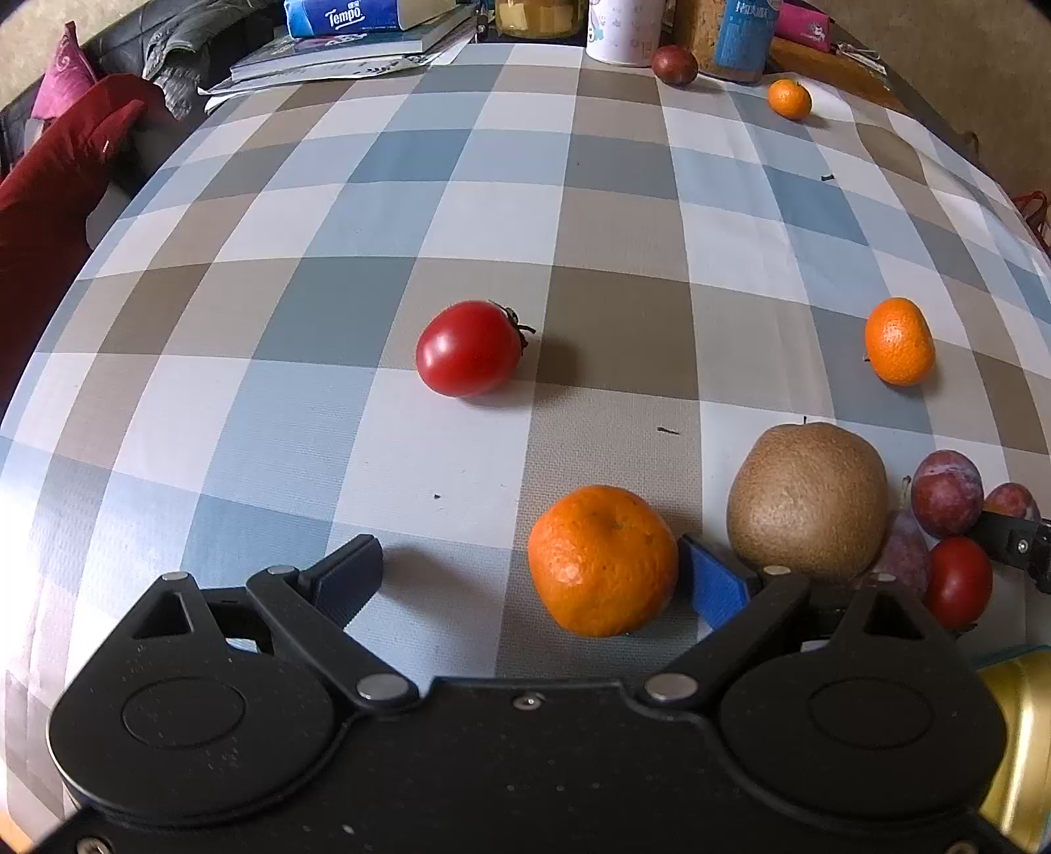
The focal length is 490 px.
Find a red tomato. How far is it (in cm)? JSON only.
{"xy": [468, 347], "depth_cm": 16.2}
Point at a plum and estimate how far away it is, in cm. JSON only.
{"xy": [674, 64], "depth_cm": 29.8}
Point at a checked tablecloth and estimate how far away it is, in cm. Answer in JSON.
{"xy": [591, 217], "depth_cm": 23.3}
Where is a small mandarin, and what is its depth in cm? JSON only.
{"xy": [788, 98], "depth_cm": 29.0}
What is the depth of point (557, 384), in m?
0.188
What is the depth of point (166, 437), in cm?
17.7
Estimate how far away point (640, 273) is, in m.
0.215
